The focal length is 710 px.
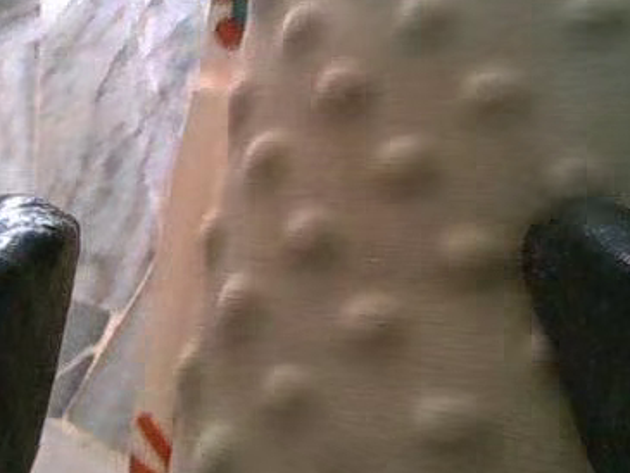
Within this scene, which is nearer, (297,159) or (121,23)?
(297,159)

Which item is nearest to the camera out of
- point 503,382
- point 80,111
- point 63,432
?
point 503,382

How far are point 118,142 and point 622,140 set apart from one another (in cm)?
68.0

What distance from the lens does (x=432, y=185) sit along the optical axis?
10.5cm

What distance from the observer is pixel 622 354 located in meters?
0.081

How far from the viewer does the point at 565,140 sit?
103 millimetres

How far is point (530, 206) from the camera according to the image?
102mm

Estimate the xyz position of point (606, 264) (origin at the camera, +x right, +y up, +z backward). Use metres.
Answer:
(0.033, -0.003, -0.082)

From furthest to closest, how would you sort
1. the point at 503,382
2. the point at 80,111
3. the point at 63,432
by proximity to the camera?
the point at 80,111
the point at 63,432
the point at 503,382

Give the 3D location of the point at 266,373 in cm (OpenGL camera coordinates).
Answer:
(-0.7, -1.9, -9.9)

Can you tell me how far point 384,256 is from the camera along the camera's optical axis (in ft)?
0.343

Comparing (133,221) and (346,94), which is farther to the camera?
(133,221)

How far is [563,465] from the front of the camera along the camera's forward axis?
0.087 m

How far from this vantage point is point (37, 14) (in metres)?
0.856

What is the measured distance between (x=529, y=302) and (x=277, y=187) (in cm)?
4.0

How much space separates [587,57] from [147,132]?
66.2 cm

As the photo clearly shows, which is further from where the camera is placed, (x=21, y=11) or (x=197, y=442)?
(x=21, y=11)

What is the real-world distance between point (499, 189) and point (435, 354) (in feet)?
0.083

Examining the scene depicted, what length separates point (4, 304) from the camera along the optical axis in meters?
0.073

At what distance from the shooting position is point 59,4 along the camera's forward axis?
0.855 m

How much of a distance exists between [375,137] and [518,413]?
4.4 centimetres

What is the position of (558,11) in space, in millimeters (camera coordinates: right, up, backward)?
(36, 34, -107)
